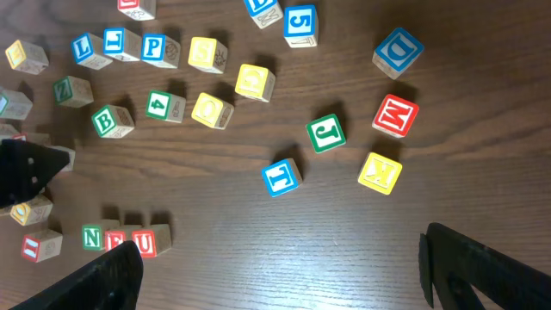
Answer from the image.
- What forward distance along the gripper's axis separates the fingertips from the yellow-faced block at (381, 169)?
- 15.1 cm.
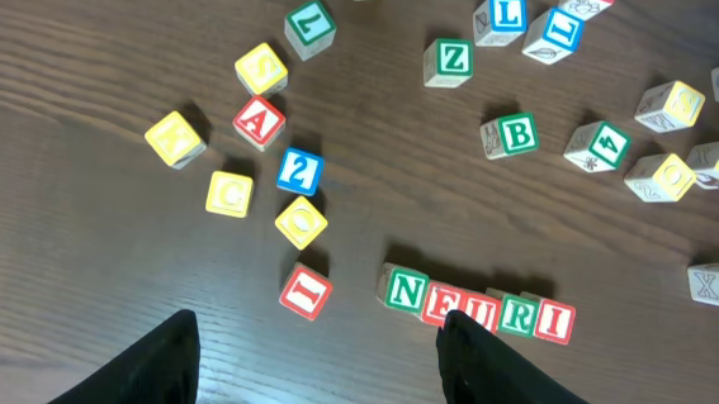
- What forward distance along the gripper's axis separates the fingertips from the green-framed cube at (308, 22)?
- 26.8 cm.
